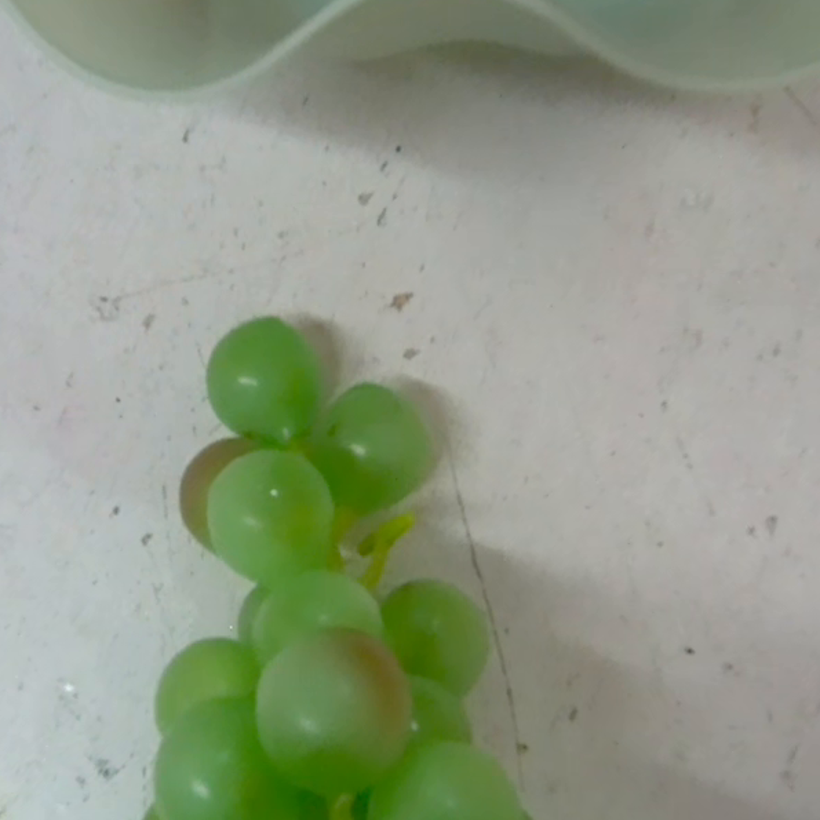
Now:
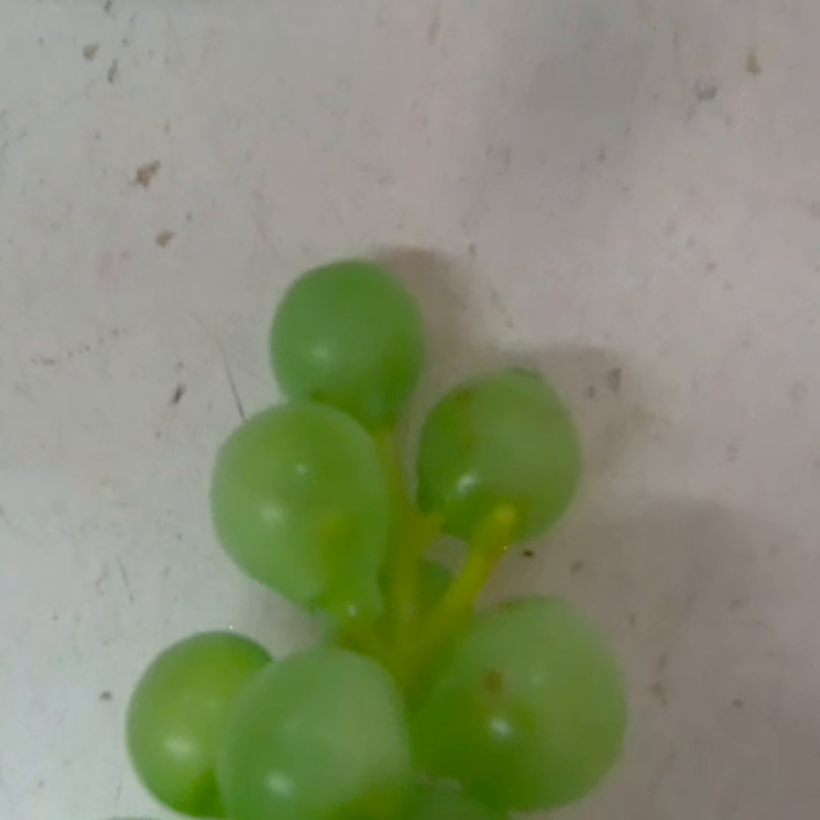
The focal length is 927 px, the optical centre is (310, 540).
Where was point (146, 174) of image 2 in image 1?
[401, 300]
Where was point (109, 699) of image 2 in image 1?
hidden
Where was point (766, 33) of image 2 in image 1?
out of view
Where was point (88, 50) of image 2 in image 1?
[365, 197]
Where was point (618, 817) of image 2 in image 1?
out of view
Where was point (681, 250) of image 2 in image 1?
out of view
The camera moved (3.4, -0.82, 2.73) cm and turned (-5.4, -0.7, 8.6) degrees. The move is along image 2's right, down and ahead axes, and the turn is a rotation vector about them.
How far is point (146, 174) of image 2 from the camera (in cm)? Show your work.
In image 1: (401, 300)
Lens distortion: small, but non-square pixels can throw off triangulation
Depth by eye: about 13.1 cm
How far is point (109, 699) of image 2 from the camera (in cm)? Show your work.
In image 1: hidden, so can't triangulate
Depth by eye: about 12.7 cm
